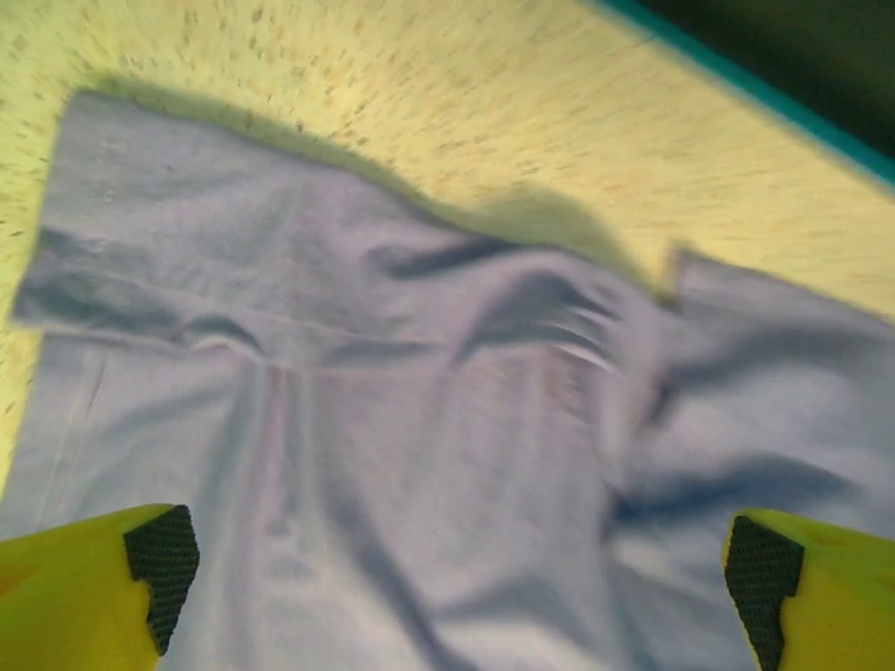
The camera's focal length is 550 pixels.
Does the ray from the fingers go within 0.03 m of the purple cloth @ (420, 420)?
No

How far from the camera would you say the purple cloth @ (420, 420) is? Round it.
0.24 m

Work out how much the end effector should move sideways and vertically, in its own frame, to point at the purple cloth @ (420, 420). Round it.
0.02 m to the left and 0.07 m down

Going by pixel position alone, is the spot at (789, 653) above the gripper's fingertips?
No

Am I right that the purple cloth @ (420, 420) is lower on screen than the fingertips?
No

